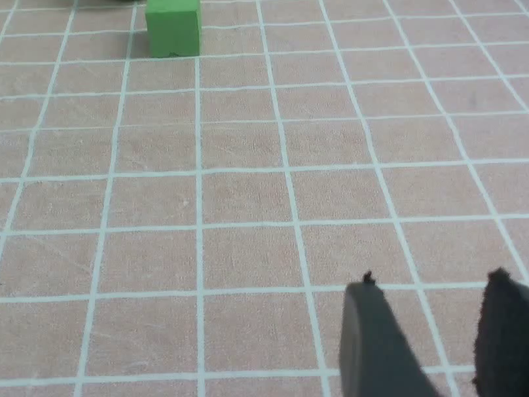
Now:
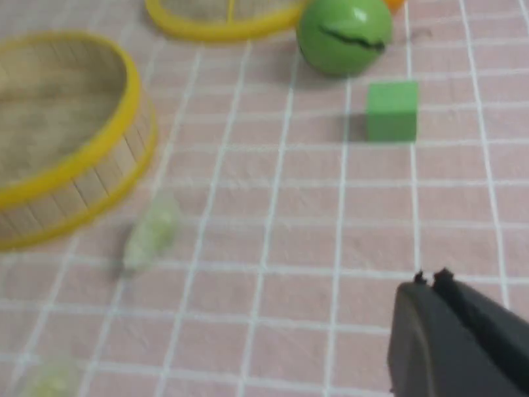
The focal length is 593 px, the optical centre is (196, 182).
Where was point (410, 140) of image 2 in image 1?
[194, 55]
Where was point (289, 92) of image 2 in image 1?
[70, 13]
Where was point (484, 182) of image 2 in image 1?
[266, 86]
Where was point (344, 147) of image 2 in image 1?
[126, 61]
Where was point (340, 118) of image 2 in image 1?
[124, 37]
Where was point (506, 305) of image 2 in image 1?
[290, 190]
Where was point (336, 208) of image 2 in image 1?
[114, 116]
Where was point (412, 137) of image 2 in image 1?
[196, 52]
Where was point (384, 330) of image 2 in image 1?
[162, 227]
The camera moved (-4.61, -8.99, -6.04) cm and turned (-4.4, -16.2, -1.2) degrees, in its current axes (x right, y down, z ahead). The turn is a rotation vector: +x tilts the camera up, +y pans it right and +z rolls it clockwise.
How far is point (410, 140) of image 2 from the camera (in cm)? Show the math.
Match in image 1: (194, 55)
Lens distortion: small
With the camera's turn undone = (194, 55) rotated by (4.4, 16.2, 1.2) degrees = (371, 2)
Shift in y = 2 - 140 = -138 px
Pixels from centre = 2 - 182 = -180 px
Depth = (focal length · move down - pixels from centre · move ahead) / shift = (593 · (-8.99) - (-180) · (-6.04)) / (-138) = (-5331.07 - 1087.2) / (-138) = -6418.27 / (-138) = 46.5 cm
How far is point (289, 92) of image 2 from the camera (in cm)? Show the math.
Match in image 1: (70, 13)
Lens distortion: small
With the camera's turn undone = (70, 13) rotated by (4.4, 16.2, 1.2) degrees = (243, -35)
Shift in y = -35 - 92 = -127 px
Pixels from centre = -35 - 182 = -217 px
Depth = (focal length · move down - pixels from centre · move ahead) / shift = (593 · (-8.99) - (-217) · (-6.04)) / (-127) = (-5331.07 - 1310.68) / (-127) = -6641.75 / (-127) = 52.3 cm
